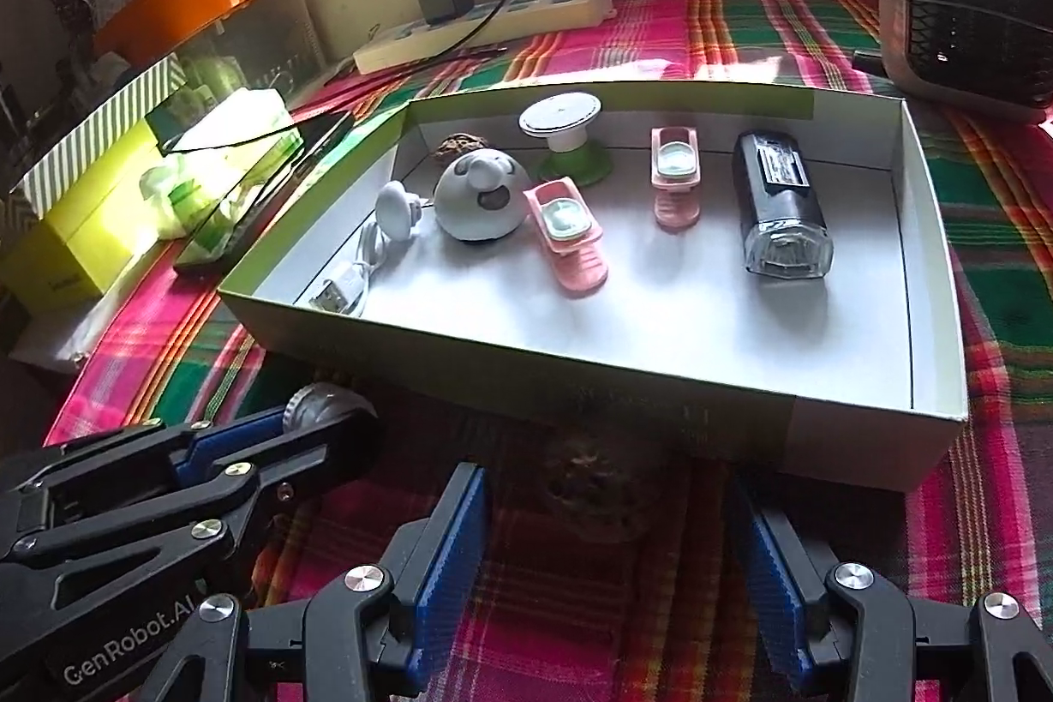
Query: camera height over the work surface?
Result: The camera is at 12.4 cm.
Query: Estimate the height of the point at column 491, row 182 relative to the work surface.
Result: Its height is 2.2 cm.
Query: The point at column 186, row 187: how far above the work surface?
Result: Its height is 3.5 cm.
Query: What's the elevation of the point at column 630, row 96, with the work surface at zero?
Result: It's 3.0 cm up.
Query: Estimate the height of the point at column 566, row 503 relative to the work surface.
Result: Its height is 2.3 cm.
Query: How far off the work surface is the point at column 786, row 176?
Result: It's 2.4 cm up.
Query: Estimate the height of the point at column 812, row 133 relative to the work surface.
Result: It's 1.7 cm up.
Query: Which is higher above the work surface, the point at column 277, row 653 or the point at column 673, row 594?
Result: It's the point at column 277, row 653.
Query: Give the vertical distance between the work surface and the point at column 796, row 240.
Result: It's 1.8 cm up.
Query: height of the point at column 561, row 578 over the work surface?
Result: It's 0.0 cm up.
